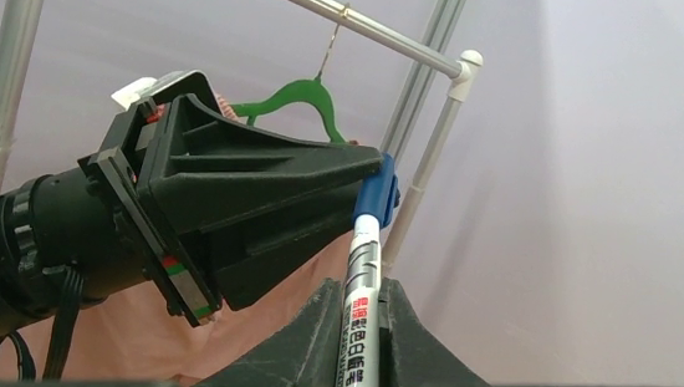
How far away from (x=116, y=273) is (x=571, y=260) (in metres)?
0.636

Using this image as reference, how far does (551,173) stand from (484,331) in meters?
0.256

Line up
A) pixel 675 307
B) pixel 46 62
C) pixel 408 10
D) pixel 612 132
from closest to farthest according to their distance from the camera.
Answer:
pixel 46 62 → pixel 675 307 → pixel 612 132 → pixel 408 10

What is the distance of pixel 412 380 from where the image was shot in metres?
0.078

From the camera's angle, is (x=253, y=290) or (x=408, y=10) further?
(x=408, y=10)

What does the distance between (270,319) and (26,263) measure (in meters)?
0.518

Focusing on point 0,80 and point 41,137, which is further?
point 41,137

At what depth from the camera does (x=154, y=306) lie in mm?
490

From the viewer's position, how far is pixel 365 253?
159 millimetres

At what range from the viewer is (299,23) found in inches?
28.58

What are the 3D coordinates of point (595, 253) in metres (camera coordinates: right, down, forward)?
(0.339, 0.080, 0.684)

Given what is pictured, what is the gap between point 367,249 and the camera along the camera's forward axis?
0.527 ft

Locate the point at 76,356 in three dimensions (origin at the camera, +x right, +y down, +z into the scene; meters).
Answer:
(-0.232, 0.144, 0.480)

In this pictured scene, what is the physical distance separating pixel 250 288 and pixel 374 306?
97 mm

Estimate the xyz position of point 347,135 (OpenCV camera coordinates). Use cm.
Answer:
(1.2, -9.3, 87.3)

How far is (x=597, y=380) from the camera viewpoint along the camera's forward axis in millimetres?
665

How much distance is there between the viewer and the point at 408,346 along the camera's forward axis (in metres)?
0.094

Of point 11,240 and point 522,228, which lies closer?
point 11,240

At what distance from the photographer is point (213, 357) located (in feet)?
2.167

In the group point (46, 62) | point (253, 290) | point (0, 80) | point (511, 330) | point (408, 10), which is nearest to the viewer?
point (253, 290)

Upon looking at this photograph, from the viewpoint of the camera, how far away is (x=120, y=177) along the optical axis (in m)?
0.190

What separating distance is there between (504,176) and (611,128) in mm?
166

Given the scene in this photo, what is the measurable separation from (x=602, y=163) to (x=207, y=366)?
574 millimetres
